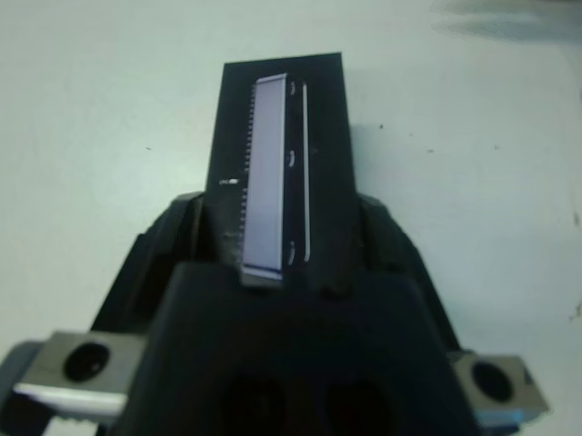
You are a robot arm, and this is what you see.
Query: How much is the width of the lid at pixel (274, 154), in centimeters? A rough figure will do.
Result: 6 centimeters
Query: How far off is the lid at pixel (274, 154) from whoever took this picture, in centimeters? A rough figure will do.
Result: 10 centimeters
